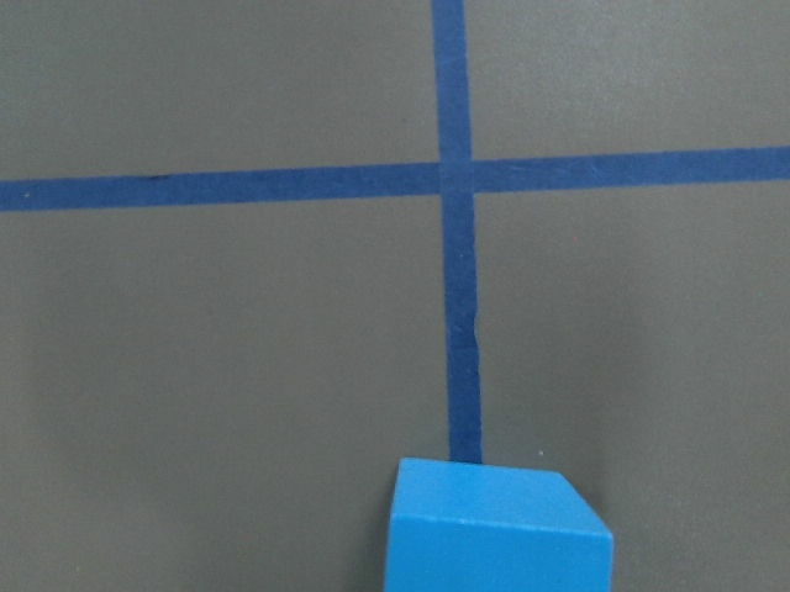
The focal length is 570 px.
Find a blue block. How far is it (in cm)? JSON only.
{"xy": [473, 527], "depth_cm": 12.0}
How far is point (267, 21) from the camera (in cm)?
17.9
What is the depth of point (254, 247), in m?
0.177
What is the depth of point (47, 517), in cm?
17.8
